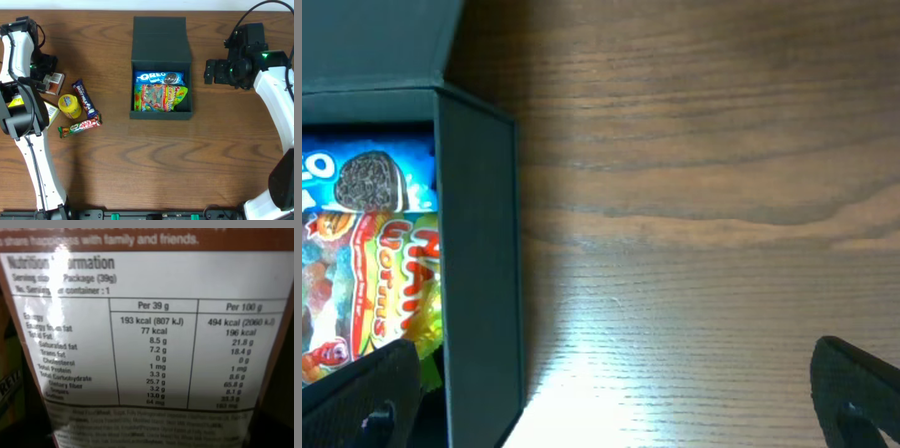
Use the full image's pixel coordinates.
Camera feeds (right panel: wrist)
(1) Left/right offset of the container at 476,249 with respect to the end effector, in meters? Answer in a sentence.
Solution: The side-to-side move that centers the gripper on the container at 476,249 is 0.064m to the left.
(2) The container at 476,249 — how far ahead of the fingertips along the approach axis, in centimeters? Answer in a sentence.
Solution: Depth-wise, along the approach, the container at 476,249 lies in front of the fingers by 9.5cm.
